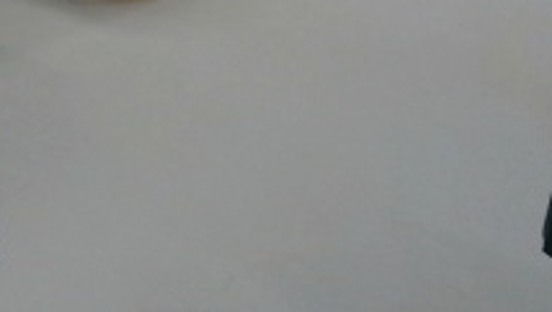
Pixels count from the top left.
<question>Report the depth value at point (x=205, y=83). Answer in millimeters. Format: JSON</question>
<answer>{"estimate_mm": 271}</answer>
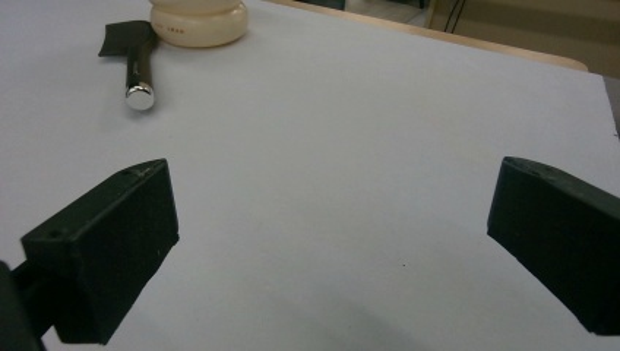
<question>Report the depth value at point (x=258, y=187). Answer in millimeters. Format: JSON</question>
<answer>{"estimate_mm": 186}</answer>
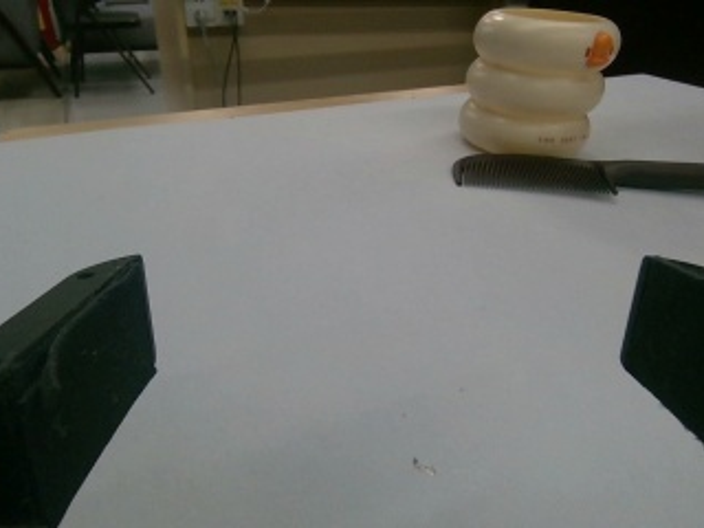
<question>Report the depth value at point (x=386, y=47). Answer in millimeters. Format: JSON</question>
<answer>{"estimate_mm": 1691}</answer>
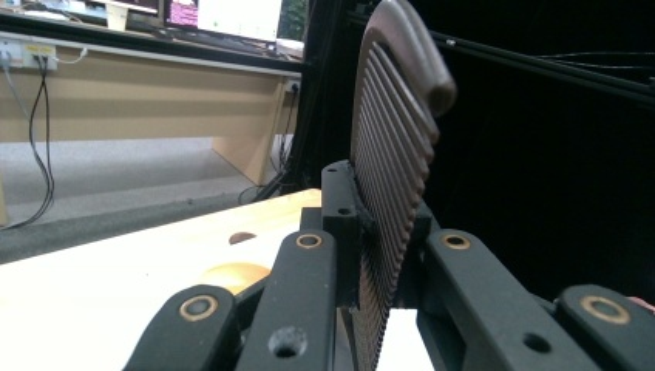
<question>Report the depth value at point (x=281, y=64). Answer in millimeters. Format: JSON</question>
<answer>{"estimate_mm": 1349}</answer>
